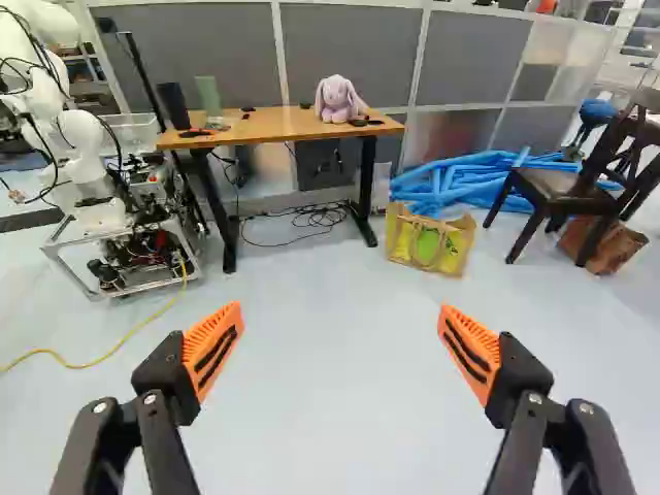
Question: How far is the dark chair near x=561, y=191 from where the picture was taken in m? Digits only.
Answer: 1.27

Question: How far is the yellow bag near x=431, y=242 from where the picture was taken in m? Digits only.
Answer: 1.39

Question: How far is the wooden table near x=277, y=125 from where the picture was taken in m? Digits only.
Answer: 1.15

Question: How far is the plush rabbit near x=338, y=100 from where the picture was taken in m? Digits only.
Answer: 1.13

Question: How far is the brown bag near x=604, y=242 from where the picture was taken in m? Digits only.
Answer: 1.37

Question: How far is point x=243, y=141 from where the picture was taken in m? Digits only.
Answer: 1.00

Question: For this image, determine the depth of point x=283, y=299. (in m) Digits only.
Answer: 1.28

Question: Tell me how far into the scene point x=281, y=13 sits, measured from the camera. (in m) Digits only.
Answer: 1.25

